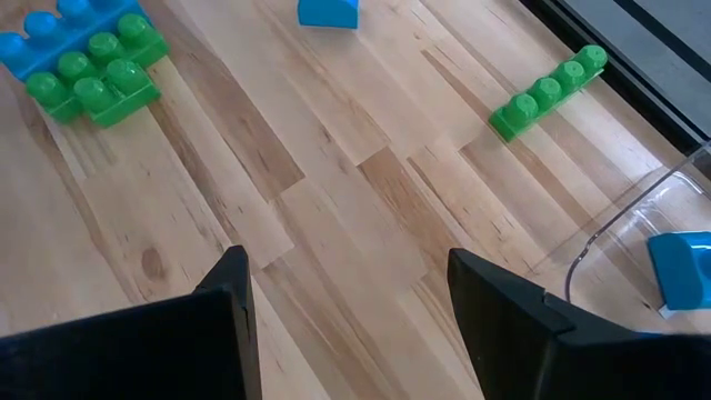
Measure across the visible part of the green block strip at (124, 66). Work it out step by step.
True span ≈ 12.6 cm
Opposite edges: (50, 114), (165, 41)
Span in the image = √((165 − 50)² + (114 − 41)²) = 136 px
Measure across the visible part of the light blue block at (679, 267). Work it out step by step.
True span ≈ 6.2 cm
Opposite edges: (679, 233), (679, 309)
Span in the image = 309 − 233 = 76 px
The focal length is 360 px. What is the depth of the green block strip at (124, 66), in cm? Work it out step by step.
Distance from the camera = focal length × true span ÷ span in the image = 360 × 12.6 ÷ 136 = 33.4 cm
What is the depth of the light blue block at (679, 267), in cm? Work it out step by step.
Distance from the camera = focal length × true span ÷ span in the image = 360 × 6.2 ÷ 76 = 29.4 cm
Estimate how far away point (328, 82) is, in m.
0.372
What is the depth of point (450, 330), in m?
0.302
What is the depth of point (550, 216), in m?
0.335
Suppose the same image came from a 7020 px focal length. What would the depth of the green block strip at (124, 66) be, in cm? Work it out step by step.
Distance from the camera = focal length × true span ÷ span in the image = 7020 × 12.6 ÷ 136 = 650.4 cm
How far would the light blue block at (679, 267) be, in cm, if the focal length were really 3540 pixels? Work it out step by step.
Distance from the camera = focal length × true span ÷ span in the image = 3540 × 6.2 ÷ 76 = 288.8 cm
